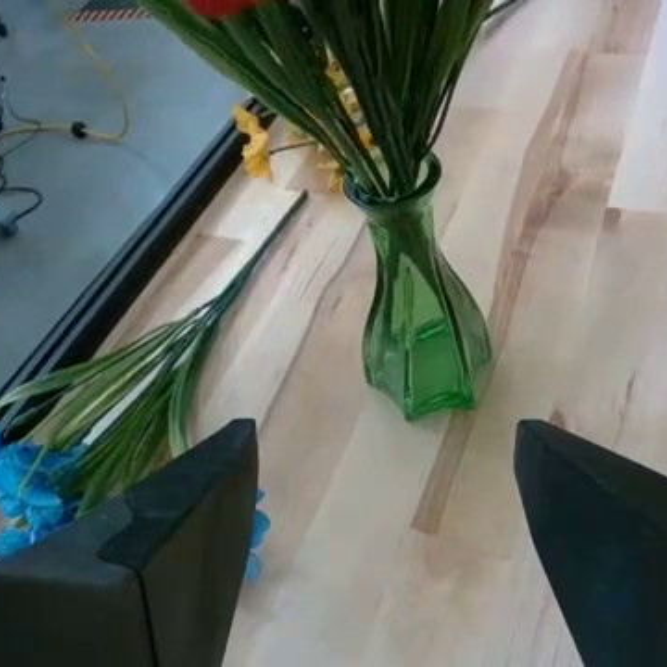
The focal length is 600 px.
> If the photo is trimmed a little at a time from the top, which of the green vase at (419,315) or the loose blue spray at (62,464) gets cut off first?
the green vase
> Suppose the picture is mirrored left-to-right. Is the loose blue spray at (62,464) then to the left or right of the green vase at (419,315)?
right
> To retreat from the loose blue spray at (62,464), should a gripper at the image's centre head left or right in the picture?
right
